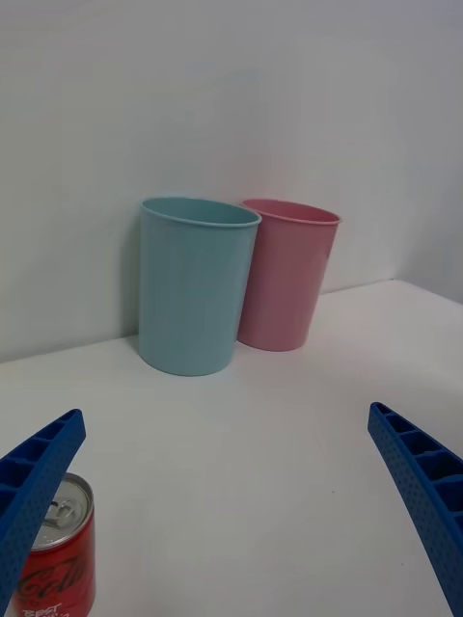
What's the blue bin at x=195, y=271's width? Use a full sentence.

Measured across, the blue bin at x=195, y=271 comes to 14.3 cm.

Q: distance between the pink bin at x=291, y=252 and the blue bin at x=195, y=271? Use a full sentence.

The distance of the pink bin at x=291, y=252 from the blue bin at x=195, y=271 is about 16.2 cm.

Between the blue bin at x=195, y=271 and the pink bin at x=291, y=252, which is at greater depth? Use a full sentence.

Between the blue bin at x=195, y=271 and the pink bin at x=291, y=252, the object deeper in the scene is the pink bin.

